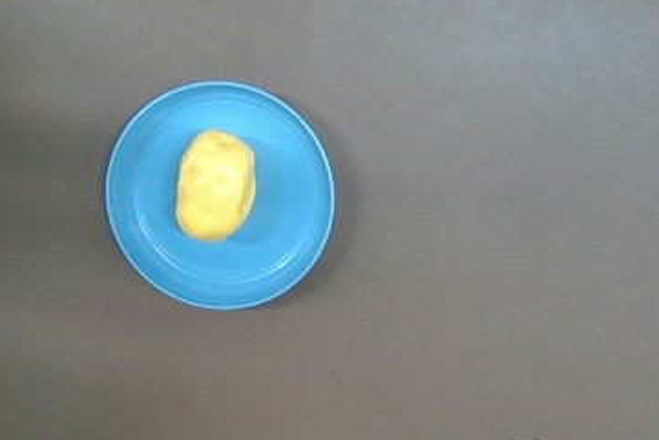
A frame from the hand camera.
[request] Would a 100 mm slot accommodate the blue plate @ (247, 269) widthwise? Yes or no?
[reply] No
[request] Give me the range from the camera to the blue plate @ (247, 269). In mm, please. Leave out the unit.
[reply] 630
